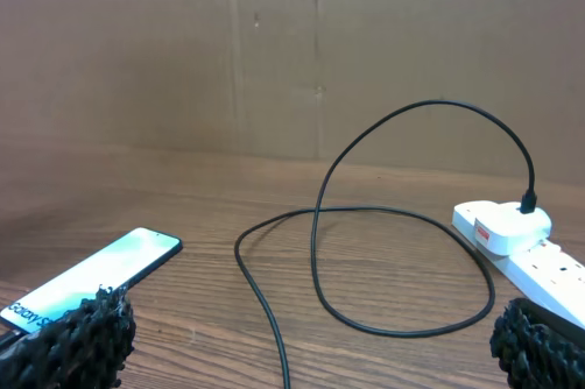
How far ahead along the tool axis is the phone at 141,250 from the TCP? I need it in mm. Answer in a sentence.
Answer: The gripper's remaining advance to be level with the phone at 141,250 is 271 mm.
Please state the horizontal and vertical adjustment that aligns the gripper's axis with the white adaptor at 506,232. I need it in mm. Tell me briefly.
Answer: Move 174 mm right and 126 mm down.
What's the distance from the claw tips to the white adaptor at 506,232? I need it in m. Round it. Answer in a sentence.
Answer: The distance from the fingertips to the white adaptor at 506,232 is 0.32 m.
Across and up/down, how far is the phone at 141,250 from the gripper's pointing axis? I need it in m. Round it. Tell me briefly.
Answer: It's 0.20 m left and 0.17 m down.
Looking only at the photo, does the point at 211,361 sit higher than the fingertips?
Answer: No.
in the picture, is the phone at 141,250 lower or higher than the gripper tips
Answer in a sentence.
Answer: In the picture, the phone at 141,250 appears higher than the gripper tips.
